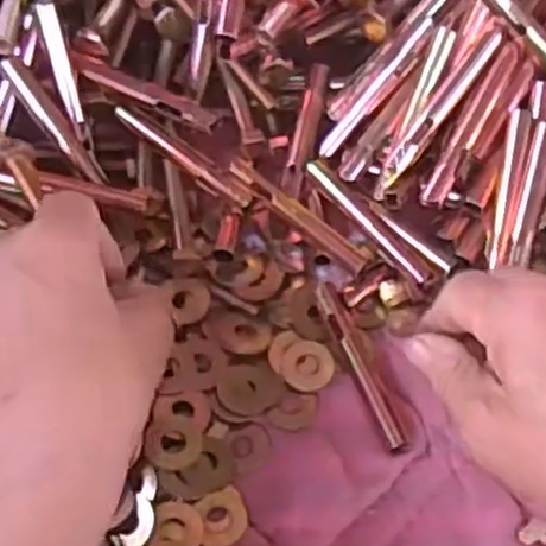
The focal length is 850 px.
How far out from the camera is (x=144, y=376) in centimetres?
30.9

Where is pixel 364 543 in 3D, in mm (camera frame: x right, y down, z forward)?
(39, 113, 346)

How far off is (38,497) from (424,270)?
0.665 feet

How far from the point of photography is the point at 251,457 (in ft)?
1.209

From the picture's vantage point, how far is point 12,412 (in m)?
0.281

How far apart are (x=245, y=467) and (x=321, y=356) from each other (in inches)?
2.45

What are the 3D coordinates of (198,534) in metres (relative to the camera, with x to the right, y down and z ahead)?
(-0.030, 0.108, 0.348)

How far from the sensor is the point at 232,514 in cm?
35.4

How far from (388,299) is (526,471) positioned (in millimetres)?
140

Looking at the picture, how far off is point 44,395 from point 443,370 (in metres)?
0.148

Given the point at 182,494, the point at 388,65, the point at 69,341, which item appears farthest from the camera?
the point at 388,65

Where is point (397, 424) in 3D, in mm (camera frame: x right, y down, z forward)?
(55, 67, 369)

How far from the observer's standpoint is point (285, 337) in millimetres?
397

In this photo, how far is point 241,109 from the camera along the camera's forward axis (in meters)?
0.439

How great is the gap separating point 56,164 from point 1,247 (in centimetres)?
12.5

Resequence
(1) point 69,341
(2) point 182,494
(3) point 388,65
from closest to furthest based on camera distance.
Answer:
(1) point 69,341 → (2) point 182,494 → (3) point 388,65

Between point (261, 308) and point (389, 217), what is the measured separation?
3.02 inches

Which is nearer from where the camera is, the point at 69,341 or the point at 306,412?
the point at 69,341

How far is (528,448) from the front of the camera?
27.6 centimetres

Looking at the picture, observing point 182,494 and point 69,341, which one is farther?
point 182,494

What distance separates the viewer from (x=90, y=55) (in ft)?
1.415

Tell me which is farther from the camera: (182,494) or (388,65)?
(388,65)

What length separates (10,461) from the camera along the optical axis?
27.5 centimetres
